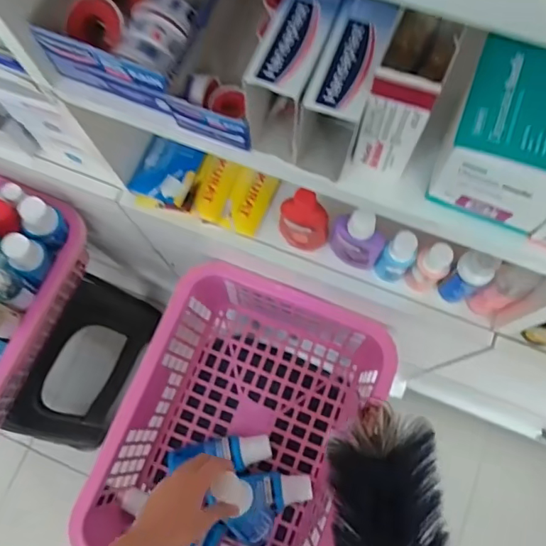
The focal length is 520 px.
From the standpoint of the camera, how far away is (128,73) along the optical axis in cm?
40.1

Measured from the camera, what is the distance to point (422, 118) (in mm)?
336

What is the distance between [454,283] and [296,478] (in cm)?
39.5

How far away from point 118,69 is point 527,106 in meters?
0.30

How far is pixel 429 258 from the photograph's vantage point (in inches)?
20.98

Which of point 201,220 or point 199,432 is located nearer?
point 201,220

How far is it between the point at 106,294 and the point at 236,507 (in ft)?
1.73

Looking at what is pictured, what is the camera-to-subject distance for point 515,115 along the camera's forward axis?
0.33m

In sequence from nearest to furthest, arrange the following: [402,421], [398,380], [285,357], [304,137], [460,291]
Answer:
[304,137], [402,421], [460,291], [285,357], [398,380]

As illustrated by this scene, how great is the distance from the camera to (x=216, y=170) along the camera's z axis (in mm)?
646

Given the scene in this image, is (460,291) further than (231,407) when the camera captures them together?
No

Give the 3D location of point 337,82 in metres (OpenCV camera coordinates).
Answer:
(0.042, -0.125, 0.336)

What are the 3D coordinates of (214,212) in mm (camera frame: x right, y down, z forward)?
(-71, -74, 632)

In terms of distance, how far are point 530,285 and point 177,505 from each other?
41.8cm

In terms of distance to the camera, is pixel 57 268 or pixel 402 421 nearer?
pixel 402 421

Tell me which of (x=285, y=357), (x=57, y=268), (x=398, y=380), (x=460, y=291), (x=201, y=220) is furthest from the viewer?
(x=398, y=380)

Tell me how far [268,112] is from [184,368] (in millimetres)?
477

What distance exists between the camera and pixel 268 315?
829mm

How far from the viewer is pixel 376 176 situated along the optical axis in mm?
423

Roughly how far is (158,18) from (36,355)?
1.973 ft

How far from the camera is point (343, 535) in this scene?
1.547 ft

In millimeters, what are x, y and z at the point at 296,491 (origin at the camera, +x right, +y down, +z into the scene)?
(34, 321, 759)

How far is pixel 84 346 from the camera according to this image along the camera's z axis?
4.271 ft
